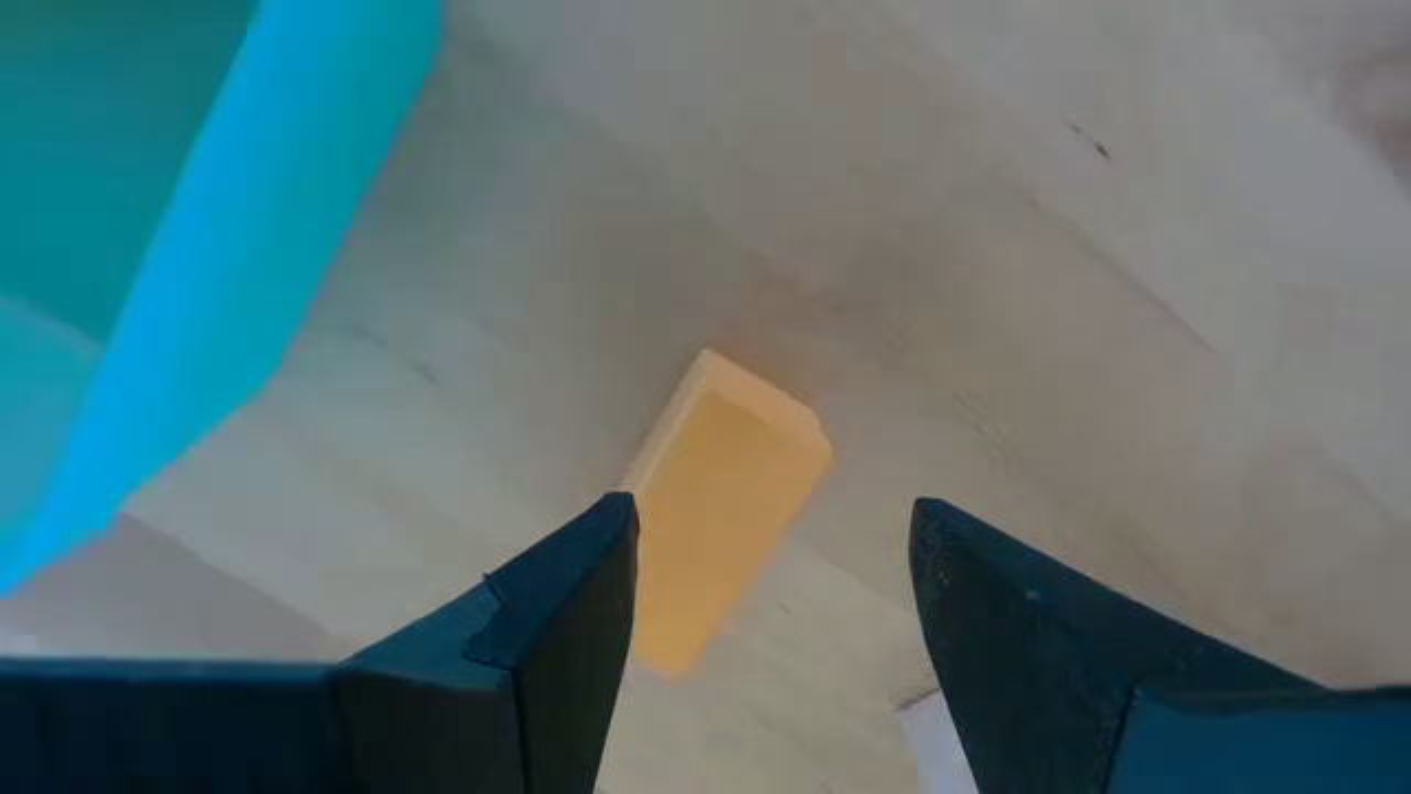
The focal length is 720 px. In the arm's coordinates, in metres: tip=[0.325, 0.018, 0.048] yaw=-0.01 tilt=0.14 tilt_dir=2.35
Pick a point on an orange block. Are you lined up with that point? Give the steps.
Orange block: at (722, 499)
Going straight down, the gripper lands at: (779, 460)
Error right in the picture ~ -0.011 m
Error up in the picture ~ -0.008 m
Picture right, in the arm's axes = (cos(yaw), sin(yaw)) = (cos(-0.01), sin(-0.01)) = (1.000, -0.010)
Picture up, in the arm's axes = (-sin(yaw), cos(yaw)) = (0.010, 1.000)
Move = error right * picture right + error up * picture up = -0.011 * (1.000, -0.010) + (-0.008) * (0.010, 1.000) = (-0.011, -0.008) m
Target = tip + move = (0.325, 0.018) + (-0.011, -0.008) = (0.314, 0.010) m
Distance to move = sqrt((-0.011)**2 + (-0.008)**2) = 0.014 m
Lined up (within 0.02 m)? 0.014 < 0.02, so yes
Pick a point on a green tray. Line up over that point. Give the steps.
Green tray: at (199, 265)
Going straight down, the gripper lands at: (779, 460)
Error right in the picture ~ -0.085 m
Error up in the picture ~ 0.040 m
Picture right, in the arm's axes = (cos(yaw), sin(yaw)) = (cos(-0.01), sin(-0.01)) = (1.000, -0.010)
Picture up, in the arm's axes = (-sin(yaw), cos(yaw)) = (0.010, 1.000)
Move = error right * picture right + error up * picture up = -0.085 * (1.000, -0.010) + 0.040 * (0.010, 1.000) = (-0.085, 0.041) m
Target = tip + move = (0.325, 0.018) + (-0.085, 0.041) = (0.240, 0.059) m
Distance to move = sqrt((-0.085)**2 + 0.041**2) = 0.094 m
Lined up to begin with (within 0.02 m)? 0.094 >= 0.02, so no
